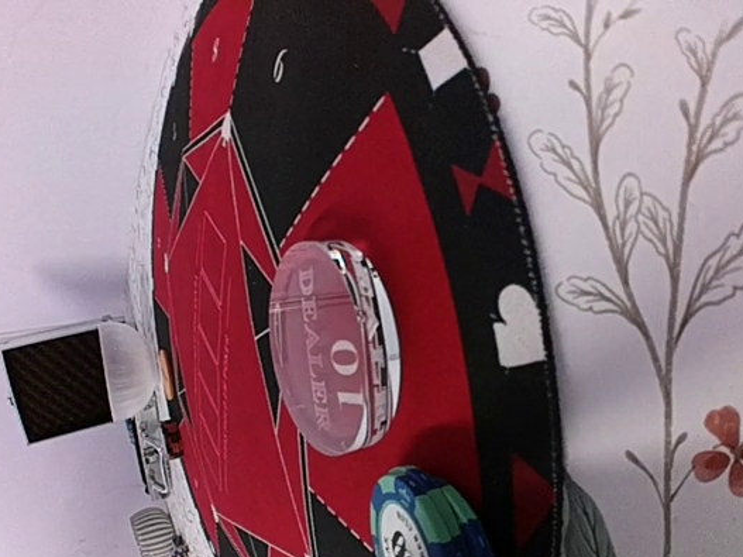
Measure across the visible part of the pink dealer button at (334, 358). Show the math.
Real span: about 5.8 cm
Opposite edges: (334, 241), (334, 456)
Apparent span = 456 - 241 = 215 px
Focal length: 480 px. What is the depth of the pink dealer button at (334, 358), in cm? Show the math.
Distance = focal length * real span / apparent span = 480 * 5.8 / 215 = 12.9 cm
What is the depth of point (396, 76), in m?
0.101
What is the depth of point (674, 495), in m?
0.067
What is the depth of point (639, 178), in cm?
6.6
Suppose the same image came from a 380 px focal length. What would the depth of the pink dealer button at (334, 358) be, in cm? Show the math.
Distance = focal length * real span / apparent span = 380 * 5.8 / 215 = 10.3 cm
